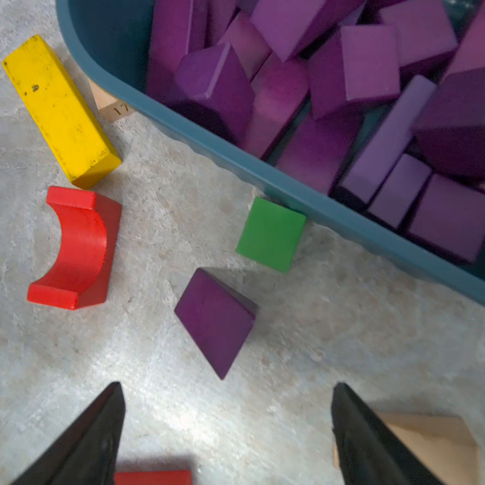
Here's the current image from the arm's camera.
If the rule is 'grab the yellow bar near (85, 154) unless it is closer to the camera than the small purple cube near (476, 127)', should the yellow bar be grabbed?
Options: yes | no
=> yes
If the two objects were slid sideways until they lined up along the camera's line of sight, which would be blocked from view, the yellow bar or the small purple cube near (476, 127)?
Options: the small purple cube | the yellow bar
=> the yellow bar
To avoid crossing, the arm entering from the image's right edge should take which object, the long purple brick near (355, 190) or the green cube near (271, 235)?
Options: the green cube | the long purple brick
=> the long purple brick
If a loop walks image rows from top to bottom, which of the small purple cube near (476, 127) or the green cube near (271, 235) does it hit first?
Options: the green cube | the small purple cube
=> the small purple cube
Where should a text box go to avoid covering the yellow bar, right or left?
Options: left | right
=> right
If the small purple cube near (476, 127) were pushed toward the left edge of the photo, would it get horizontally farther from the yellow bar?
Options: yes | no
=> no
